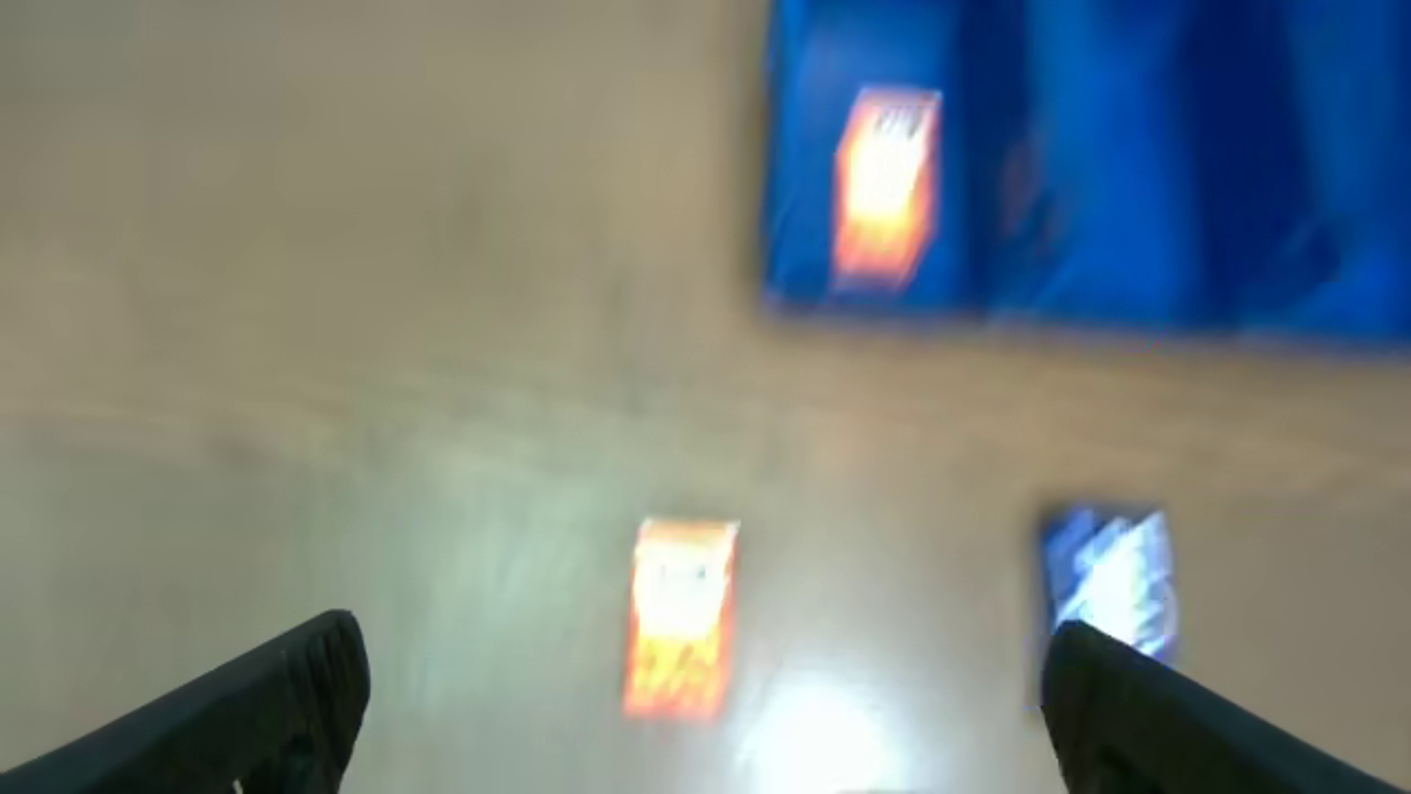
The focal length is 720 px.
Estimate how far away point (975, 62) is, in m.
0.302
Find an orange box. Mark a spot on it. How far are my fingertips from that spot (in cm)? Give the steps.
Where the fingertips would meet: at (691, 663), depth ≈ 9.6 cm
Orange box: at (684, 563), depth ≈ 27.1 cm
Forward = object depth - fingertip depth = 27.1 - 9.6 = 17.5 cm
Right of the fingertips ≈ -0.2 cm
Down from the fingertips ≈ 2.7 cm
Total distance = sqrt(forward^2 + right^2 + down^2) = sqrt(17.5^2 + (-0.2)^2 + 2.7^2) = 17.7 cm
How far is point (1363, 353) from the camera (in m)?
0.309
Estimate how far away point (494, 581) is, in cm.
27.7
